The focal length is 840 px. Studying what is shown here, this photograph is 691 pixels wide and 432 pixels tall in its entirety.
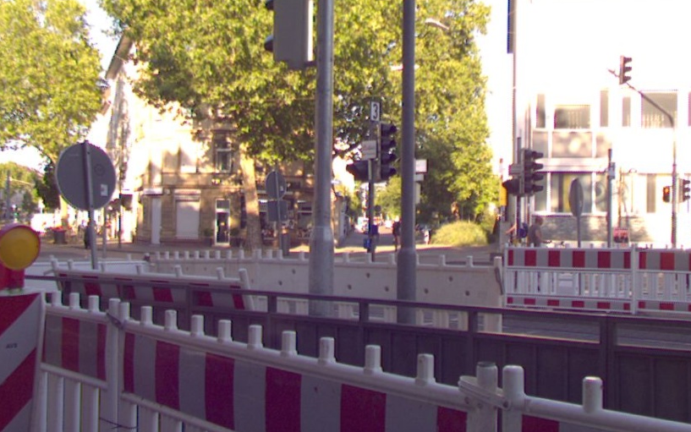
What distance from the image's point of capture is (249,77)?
35592 millimetres

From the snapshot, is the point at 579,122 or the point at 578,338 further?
the point at 579,122

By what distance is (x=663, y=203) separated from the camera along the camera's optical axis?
124ft

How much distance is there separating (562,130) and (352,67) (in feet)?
43.2

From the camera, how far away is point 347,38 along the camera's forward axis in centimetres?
3494

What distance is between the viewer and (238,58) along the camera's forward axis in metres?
34.6

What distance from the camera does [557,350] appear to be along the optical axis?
10122 mm

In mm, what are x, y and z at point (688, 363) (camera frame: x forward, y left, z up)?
(9306, -3751, -1566)

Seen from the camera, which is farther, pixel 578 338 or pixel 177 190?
pixel 177 190

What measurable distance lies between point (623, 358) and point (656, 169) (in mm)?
30037

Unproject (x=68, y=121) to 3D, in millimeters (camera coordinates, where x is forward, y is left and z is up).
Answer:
(58583, 19349, 6403)

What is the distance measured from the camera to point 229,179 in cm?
5355

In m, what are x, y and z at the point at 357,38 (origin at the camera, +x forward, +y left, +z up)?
(34.86, -0.47, 7.14)

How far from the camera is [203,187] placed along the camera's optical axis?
53.8 m

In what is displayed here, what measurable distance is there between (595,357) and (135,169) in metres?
54.6

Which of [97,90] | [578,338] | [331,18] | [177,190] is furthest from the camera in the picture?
[97,90]

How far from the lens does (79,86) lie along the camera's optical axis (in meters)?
57.8

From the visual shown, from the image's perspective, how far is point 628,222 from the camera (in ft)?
124

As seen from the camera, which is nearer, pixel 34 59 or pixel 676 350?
pixel 676 350

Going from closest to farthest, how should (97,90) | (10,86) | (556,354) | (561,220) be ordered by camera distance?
(556,354) < (561,220) < (10,86) < (97,90)

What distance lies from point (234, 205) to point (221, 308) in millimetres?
48383

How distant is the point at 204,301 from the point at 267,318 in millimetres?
678

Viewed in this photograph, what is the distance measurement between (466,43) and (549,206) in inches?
611
